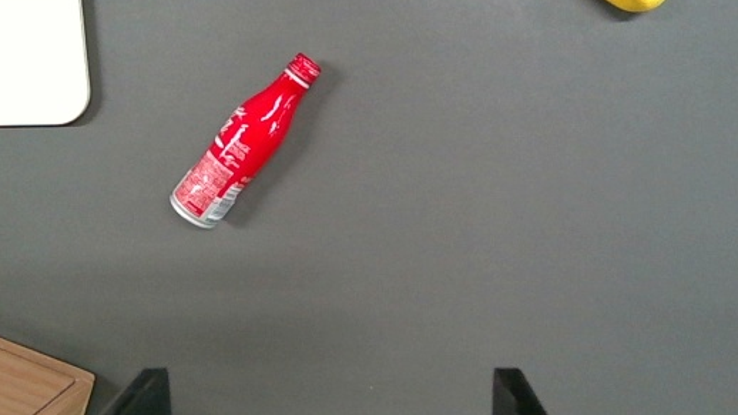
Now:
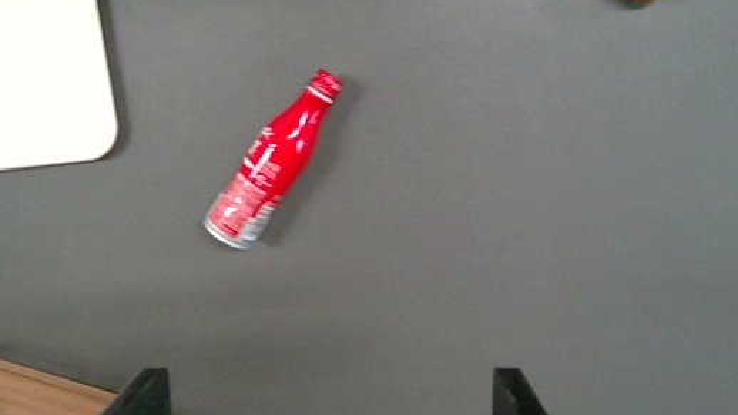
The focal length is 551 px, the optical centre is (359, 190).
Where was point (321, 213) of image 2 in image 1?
[289, 198]
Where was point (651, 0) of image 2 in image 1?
[639, 13]
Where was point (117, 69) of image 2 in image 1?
[94, 34]
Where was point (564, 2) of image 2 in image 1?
[552, 7]
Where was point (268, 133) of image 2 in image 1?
[241, 113]
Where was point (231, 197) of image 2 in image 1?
[198, 175]
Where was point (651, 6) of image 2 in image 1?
[639, 19]
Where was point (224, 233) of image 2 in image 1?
[189, 210]
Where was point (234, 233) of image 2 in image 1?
[199, 211]
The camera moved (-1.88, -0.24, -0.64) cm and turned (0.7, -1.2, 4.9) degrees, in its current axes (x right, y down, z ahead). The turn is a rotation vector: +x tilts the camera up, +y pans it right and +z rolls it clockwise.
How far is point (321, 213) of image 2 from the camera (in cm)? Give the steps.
Match in image 1: (289, 198)
Lens distortion: small
With the camera's turn undone = (289, 198) rotated by (-0.7, 1.2, -4.9) degrees = (302, 210)
Disparity in x = 302 - 321 = -19 px
Pixels from centre = 302 - 359 = -57 px
Depth = (focal length * move right - pixels from centre * move ahead) / disparity = (551 * (-1.88) - (-57) * (-0.64)) / (-19) = (-1035.88 - 36.48) / (-19) = -1072.36 / (-19) = 56.4 cm
